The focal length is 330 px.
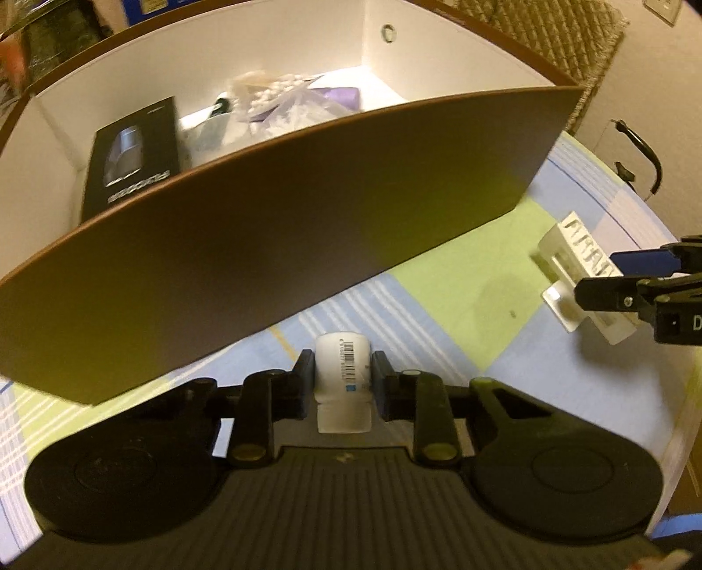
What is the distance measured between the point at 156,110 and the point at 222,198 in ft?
0.68

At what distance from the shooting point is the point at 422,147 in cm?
11.1

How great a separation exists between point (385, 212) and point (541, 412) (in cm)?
10.0

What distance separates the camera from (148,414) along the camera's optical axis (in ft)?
0.23

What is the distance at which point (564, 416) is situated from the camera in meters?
0.06

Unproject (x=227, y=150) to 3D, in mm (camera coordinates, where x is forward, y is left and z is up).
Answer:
(236, 93, 103)

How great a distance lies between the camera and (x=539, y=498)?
0.04 m

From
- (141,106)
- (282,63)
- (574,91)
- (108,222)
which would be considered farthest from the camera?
(282,63)

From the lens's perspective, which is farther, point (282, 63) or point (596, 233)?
point (282, 63)

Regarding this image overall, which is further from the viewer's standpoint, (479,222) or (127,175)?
(479,222)

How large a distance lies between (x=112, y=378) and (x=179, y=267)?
0.09 metres

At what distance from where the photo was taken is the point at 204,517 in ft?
0.13

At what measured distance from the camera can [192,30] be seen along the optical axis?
0.20 m

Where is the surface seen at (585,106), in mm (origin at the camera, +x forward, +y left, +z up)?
(525, -561, 401)

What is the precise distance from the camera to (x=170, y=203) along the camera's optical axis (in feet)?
0.25

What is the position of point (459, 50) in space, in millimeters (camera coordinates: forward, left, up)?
(197, -89, 177)

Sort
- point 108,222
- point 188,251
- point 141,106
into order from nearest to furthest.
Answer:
point 108,222 < point 188,251 < point 141,106

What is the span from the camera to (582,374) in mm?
164

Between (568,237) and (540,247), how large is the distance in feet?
0.09

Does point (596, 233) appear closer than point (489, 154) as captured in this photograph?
No

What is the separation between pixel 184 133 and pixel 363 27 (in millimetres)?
219

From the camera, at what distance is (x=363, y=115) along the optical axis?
8.6 cm

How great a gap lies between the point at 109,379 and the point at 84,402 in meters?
0.04
